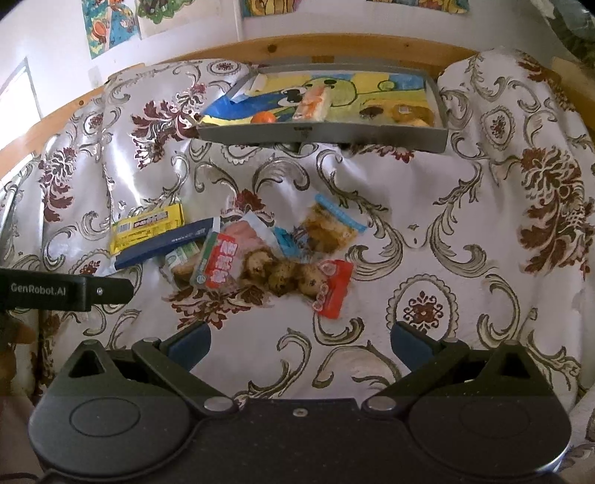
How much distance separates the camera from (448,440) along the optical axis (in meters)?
0.040

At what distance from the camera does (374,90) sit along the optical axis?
0.419 m

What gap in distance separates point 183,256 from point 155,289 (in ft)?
0.160

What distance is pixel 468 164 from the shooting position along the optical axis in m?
0.268

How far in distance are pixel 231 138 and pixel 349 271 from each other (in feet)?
0.822

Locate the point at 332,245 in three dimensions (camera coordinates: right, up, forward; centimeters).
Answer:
(3.2, 1.1, 28.6)

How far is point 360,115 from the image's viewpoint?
12.51 inches

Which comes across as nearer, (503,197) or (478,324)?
(478,324)

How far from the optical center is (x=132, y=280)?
10.73 inches

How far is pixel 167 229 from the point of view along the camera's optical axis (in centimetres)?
31.1

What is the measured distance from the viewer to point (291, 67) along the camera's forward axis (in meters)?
0.470

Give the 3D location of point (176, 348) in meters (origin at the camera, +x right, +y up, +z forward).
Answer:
(-0.045, -0.033, 0.090)

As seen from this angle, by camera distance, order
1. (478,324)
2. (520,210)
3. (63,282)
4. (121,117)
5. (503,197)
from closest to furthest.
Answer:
(63,282) < (478,324) < (520,210) < (503,197) < (121,117)

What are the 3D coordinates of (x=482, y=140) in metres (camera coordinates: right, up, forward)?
(0.249, 0.160, 0.298)

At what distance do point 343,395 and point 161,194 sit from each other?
34.4 centimetres

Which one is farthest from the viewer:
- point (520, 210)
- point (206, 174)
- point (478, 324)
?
point (206, 174)

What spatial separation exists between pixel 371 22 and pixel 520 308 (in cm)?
61.5

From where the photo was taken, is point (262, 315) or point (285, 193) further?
point (285, 193)

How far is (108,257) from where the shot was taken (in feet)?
0.995

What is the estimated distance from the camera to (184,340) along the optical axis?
0.097m

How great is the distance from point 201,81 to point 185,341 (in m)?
0.489

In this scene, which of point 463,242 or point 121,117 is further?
point 121,117

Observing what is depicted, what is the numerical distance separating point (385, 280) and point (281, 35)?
601 mm
